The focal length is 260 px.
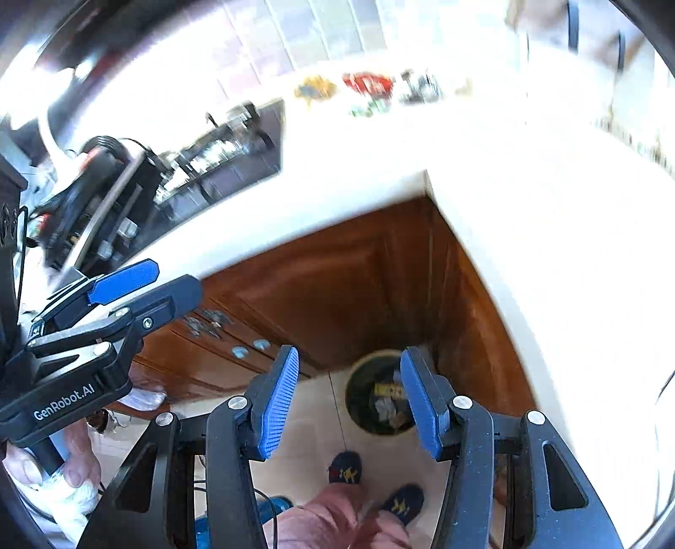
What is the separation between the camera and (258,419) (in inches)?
3.01

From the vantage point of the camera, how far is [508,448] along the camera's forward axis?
66 mm

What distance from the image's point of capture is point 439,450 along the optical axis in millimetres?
69

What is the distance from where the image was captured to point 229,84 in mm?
593

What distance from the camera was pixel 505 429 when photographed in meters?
0.070

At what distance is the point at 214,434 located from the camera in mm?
64
